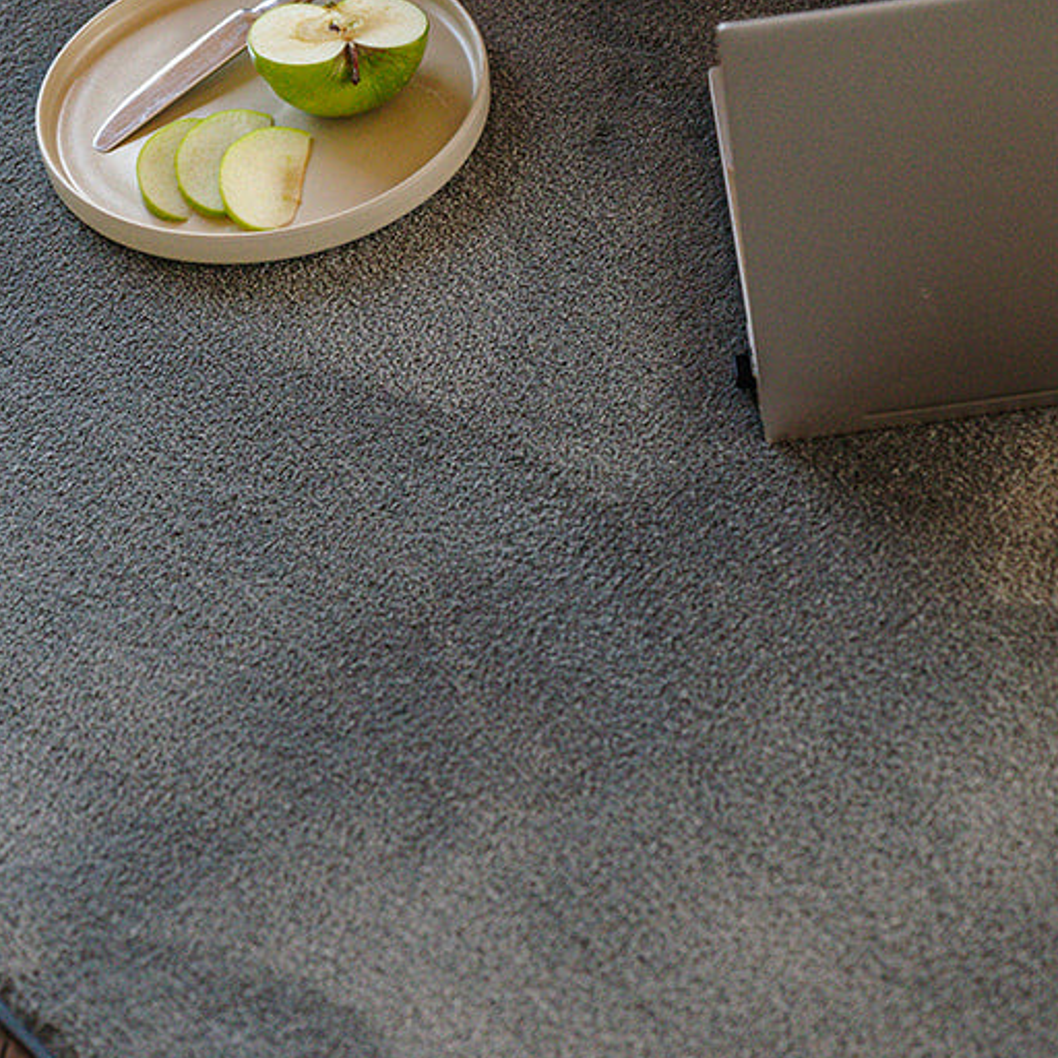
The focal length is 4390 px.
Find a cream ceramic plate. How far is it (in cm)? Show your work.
Location: (339, 156)
Edges: (40, 116), (488, 108)
Span in pixels = √((488 - 40)² + (116 - 108)²) = 448 px
True span ≈ 19.3 cm
Depth = focal length × true span / span in pixels = 4390 × 19.3 / 448 = 189.1 cm
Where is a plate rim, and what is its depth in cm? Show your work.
Location: (277, 234)
Edges: (40, 145), (488, 91)
Span in pixels = √((488 - 40)² + (145 - 91)²) = 451 px
True span ≈ 19.0 cm
Depth = focal length × true span / span in pixels = 4390 × 19.0 / 451 = 184.9 cm
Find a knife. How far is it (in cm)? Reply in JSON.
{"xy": [244, 17], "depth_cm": 191.0}
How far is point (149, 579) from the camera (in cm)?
172.7
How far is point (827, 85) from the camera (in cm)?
161.5
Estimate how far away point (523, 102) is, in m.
1.896
